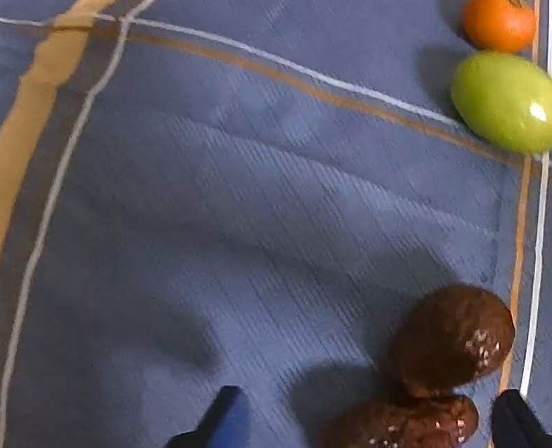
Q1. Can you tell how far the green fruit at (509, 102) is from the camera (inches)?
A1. Somewhere near 5.6 inches.

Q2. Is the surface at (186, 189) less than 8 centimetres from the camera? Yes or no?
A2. no

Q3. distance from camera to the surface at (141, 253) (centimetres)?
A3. I'd estimate 15.6 centimetres.

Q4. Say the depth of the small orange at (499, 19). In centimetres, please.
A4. 16.2 centimetres.

